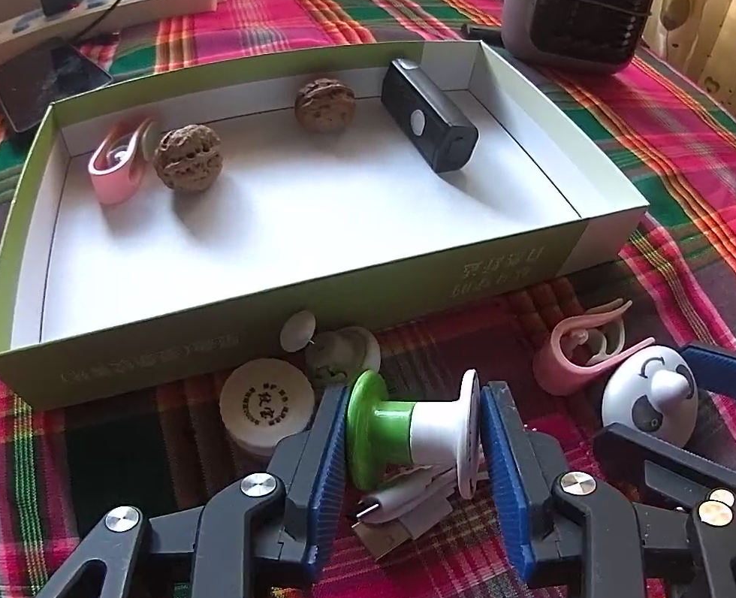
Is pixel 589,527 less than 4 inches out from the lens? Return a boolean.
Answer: True
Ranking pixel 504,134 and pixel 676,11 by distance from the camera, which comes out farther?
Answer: Pixel 676,11
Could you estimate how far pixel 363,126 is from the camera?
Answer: 8.9 inches
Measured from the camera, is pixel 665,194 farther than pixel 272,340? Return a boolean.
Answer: True
